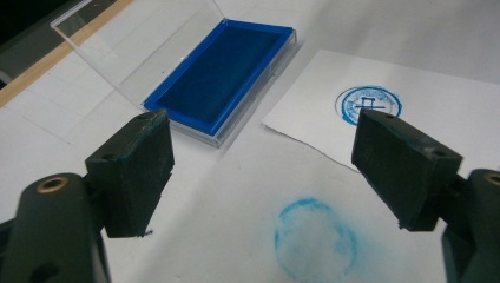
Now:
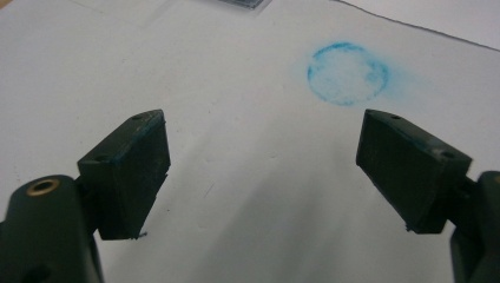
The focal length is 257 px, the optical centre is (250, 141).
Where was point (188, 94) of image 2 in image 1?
[152, 264]
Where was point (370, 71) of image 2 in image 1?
[339, 239]
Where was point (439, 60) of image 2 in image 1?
hidden
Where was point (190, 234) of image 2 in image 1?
out of view
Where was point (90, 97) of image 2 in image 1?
hidden
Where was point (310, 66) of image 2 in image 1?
[277, 230]
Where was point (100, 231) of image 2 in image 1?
on the gripper
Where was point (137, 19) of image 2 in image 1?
hidden
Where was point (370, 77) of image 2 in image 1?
[339, 247]
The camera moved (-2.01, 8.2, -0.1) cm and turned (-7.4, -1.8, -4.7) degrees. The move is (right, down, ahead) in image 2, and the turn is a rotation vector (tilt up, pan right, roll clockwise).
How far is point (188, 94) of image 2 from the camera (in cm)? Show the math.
In image 1: (152, 264)
Lens distortion: small
With the camera's turn undone = (152, 264) rotated by (7.4, 1.8, 4.7) degrees = (158, 217)
Disparity in y = 217 - 94 = 123 px
Pixels from centre = 217 - 141 = 76 px
Depth = (focal length * move down - pixels from centre * move ahead) / disparity = (257 * 8.2 - 76 * (-0.1)) / 123 = (2107.4 - (-7.6)) / 123 = 2115 / 123 = 17.2 cm
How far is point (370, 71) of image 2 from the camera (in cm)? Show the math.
In image 1: (339, 239)
Lens distortion: small
With the camera's turn undone = (339, 239) rotated by (7.4, 1.8, 4.7) degrees = (337, 210)
Disparity in y = 210 - 71 = 139 px
Pixels from centre = 210 - 141 = 69 px
Depth = (focal length * move down - pixels from centre * move ahead) / disparity = (257 * 8.2 - 69 * (-0.1)) / 139 = (2107.4 - (-6.9)) / 139 = 2114.3 / 139 = 15.2 cm
